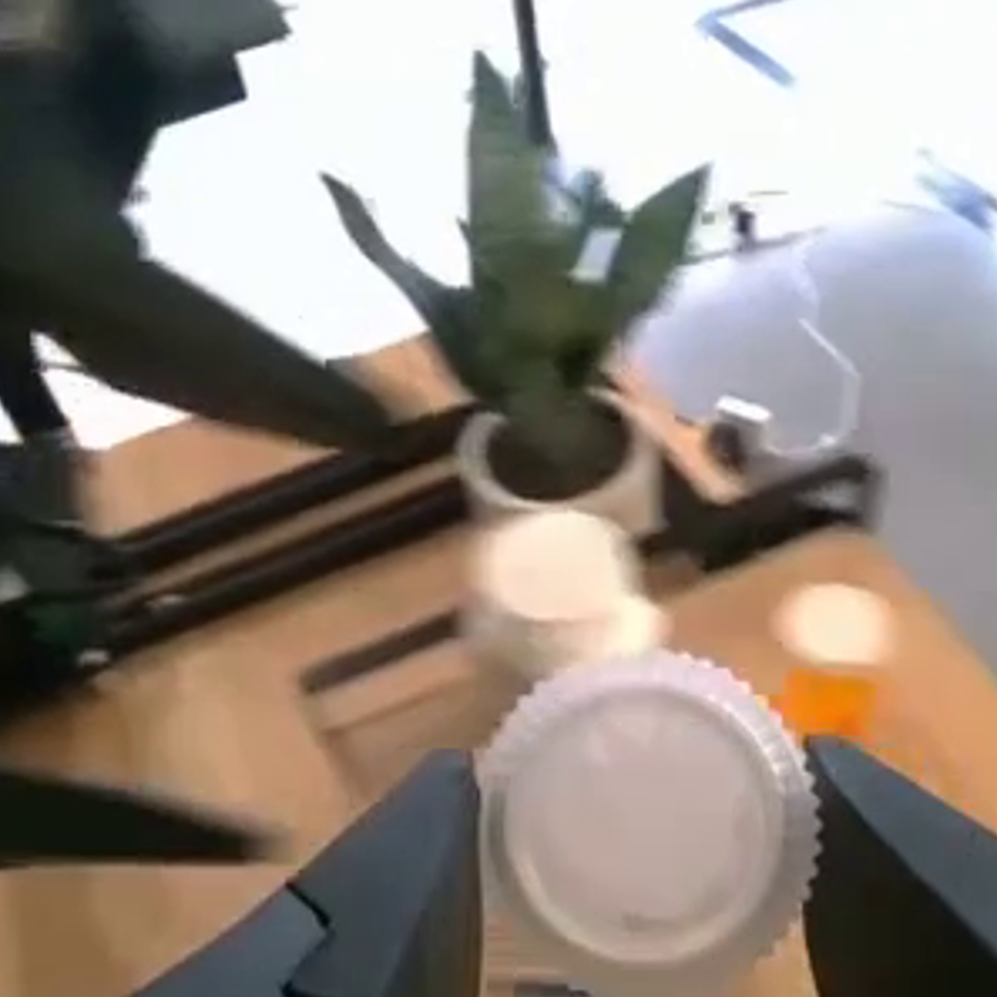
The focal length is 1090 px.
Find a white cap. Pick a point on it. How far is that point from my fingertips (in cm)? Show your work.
Where the fingertips would meet: at (638, 785), depth ≈ 10.9 cm
White cap: at (652, 814), depth ≈ 9.5 cm
Ahead = object depth − fingertip depth = 9.5 − 10.9 = -1.4 cm
Right of the fingertips ≈ 0.0 cm
Down from the fingertips ≈ 0.0 cm
Distance = √(ahead² + right² + down²) = √((-1.4)² + 0.0² + 0.0²) = 1.4 cm
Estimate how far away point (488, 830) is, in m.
0.098
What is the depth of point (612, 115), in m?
2.641
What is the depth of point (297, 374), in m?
0.178
